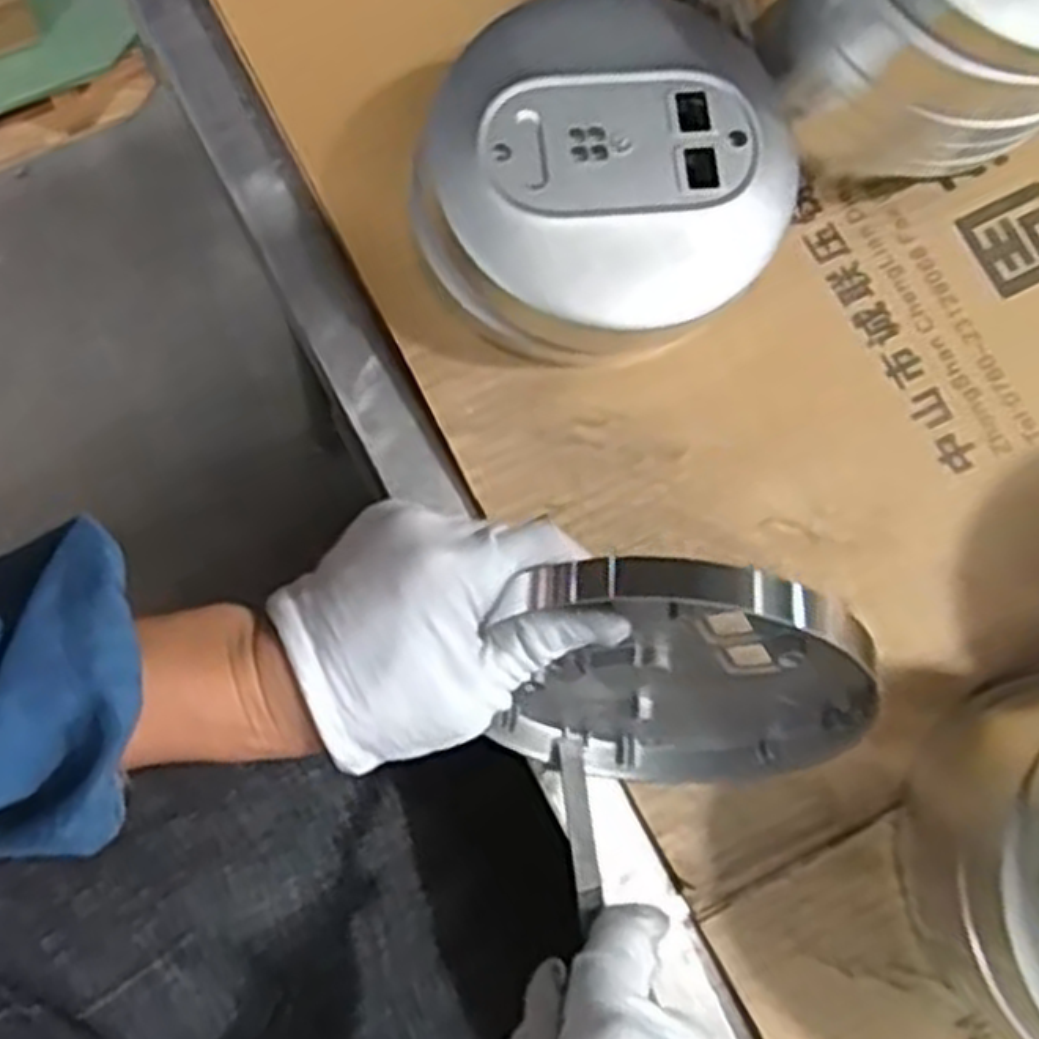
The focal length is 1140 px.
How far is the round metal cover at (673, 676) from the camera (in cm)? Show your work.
Opposite edges: (505, 604), (871, 642)
Actual span ≈ 12.3 cm
Span in the image = sqrt((871 - 505)^2 + (642 - 604)^2) = 368 px
Distance from the camera = focal length * actual span / span in the image = 1140 * 12.3 / 368 = 38.1 cm
